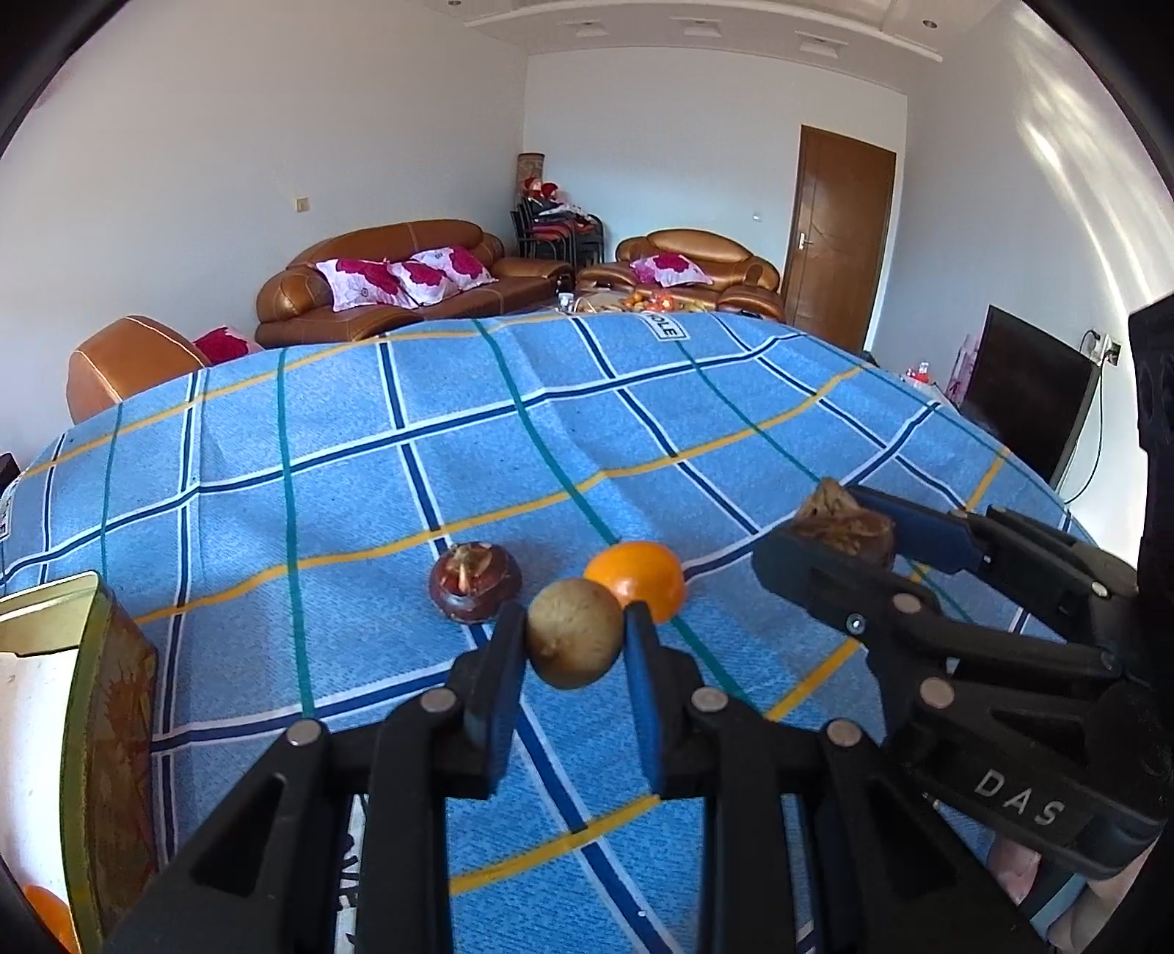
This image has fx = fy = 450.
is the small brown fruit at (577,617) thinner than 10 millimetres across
No.
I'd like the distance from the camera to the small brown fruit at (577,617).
Somewhere near 107 millimetres.
